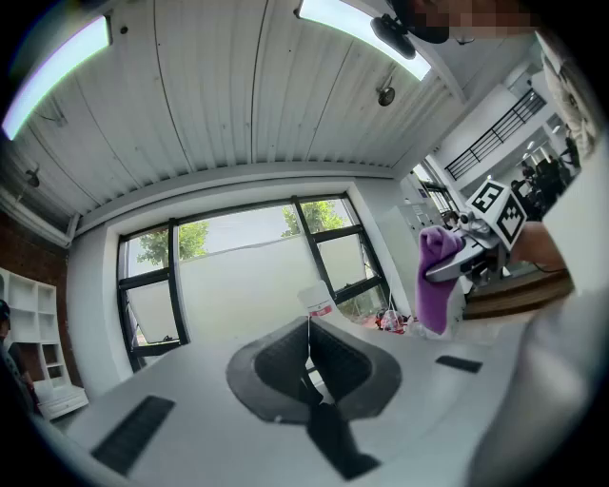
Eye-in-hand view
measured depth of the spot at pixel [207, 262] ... 148 cm.
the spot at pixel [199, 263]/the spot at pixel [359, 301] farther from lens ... The spot at pixel [359, 301].
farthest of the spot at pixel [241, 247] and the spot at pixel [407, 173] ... The spot at pixel [407, 173].
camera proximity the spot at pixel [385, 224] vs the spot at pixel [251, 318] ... The spot at pixel [251, 318].
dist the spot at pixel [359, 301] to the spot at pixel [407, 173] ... 257 cm.
